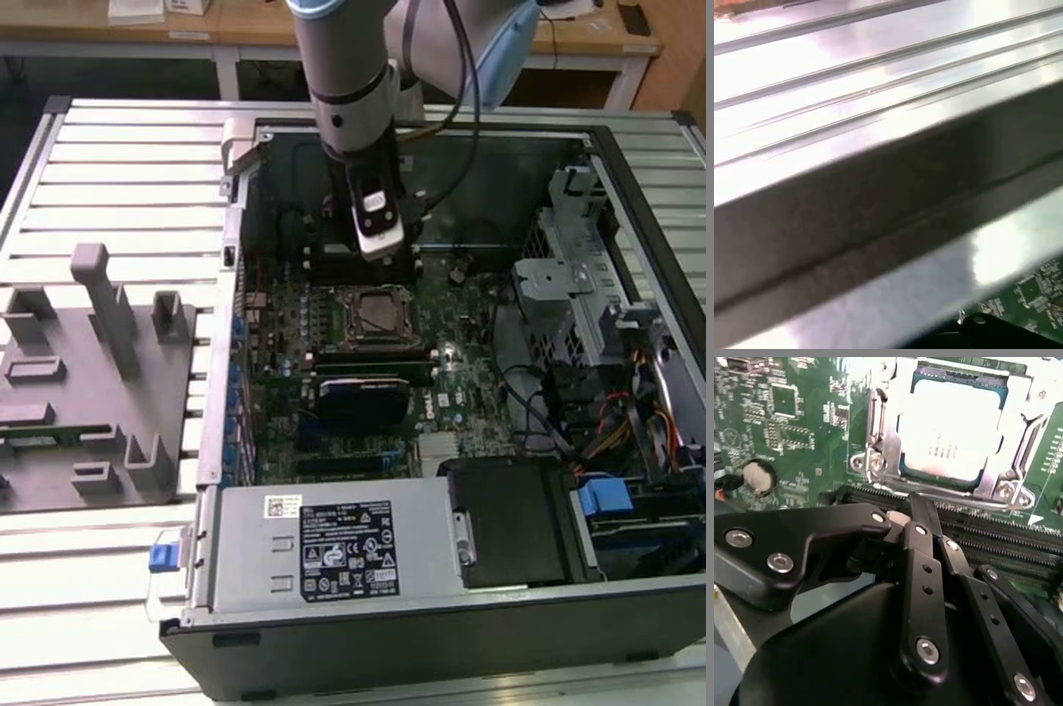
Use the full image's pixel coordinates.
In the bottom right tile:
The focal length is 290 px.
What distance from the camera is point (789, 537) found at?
0.274 feet

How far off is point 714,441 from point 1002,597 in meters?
0.21

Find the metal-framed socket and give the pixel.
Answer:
(883, 444)

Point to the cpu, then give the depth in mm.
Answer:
(952, 430), 136 mm

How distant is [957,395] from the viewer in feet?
0.42

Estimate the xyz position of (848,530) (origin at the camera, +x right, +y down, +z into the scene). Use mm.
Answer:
(-14, 0, 100)

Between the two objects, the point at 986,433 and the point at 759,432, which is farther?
the point at 759,432

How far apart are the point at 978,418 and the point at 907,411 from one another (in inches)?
1.31

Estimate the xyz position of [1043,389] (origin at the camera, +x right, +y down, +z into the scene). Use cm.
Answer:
(6.6, -6.1, 12.0)

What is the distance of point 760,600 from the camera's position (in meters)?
0.07

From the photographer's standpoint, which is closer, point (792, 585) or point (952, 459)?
point (792, 585)

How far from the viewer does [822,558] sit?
0.10 metres

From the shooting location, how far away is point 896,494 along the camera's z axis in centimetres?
16.9

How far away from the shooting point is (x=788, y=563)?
75 mm

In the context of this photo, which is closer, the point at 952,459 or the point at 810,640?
the point at 810,640

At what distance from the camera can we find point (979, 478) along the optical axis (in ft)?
0.48

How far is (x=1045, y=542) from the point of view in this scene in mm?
160

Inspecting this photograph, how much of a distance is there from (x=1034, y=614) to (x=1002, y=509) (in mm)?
66

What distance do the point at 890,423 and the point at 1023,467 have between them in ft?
0.23
